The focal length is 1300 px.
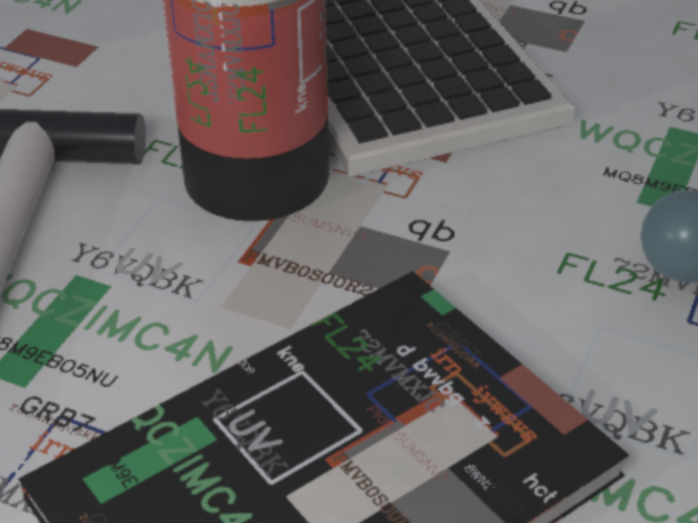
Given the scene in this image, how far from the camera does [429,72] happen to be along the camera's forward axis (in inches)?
28.08

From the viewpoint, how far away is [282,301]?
0.603 m

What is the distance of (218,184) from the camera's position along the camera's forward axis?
2.083 feet

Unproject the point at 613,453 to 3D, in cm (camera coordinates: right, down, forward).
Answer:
(10.5, 7.6, 51.7)

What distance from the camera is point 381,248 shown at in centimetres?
63.0

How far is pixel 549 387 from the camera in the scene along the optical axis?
0.543 meters

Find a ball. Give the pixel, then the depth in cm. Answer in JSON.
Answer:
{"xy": [689, 235], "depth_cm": 58.2}

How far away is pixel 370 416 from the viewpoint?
532mm

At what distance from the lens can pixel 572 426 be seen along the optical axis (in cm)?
52.8

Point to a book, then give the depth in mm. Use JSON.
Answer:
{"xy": [316, 496], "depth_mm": 502}

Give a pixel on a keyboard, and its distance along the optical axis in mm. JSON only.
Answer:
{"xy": [413, 40], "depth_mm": 738}

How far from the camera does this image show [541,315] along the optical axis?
0.595m

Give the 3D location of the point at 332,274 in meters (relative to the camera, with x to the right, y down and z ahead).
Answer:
(-0.008, 0.006, 0.617)
